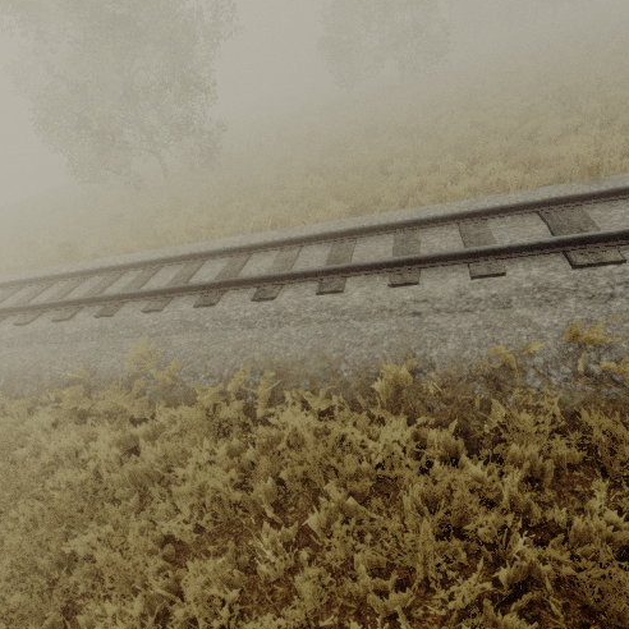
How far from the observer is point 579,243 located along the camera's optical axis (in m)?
5.74

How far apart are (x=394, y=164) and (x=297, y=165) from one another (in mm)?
5249

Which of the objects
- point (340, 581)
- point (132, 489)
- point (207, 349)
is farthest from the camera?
point (207, 349)

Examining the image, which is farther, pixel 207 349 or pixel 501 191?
pixel 501 191

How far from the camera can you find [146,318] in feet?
22.9

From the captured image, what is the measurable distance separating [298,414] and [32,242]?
50.1ft

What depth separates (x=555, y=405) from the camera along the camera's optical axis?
3.92 meters

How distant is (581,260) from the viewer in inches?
216

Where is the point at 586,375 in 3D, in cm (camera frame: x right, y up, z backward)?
(273, -64, -433)

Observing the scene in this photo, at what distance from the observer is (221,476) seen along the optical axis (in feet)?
11.9

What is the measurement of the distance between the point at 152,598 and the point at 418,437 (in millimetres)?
2976

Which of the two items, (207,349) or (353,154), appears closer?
(207,349)

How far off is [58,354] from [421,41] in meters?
28.3

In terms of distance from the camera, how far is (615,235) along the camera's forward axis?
562cm

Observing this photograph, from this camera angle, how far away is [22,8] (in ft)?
57.6

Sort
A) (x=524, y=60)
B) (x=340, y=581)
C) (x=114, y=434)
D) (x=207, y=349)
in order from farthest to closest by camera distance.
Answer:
(x=524, y=60)
(x=207, y=349)
(x=114, y=434)
(x=340, y=581)

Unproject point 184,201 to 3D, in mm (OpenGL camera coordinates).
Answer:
(-5116, 4363, -16062)

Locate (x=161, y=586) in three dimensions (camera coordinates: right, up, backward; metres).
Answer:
(-1.34, -2.38, -3.30)

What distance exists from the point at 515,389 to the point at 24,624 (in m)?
5.03

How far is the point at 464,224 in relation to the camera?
7.22m

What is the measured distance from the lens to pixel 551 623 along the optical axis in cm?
286

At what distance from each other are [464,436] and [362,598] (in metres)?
1.95

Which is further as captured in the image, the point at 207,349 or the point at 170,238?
the point at 170,238
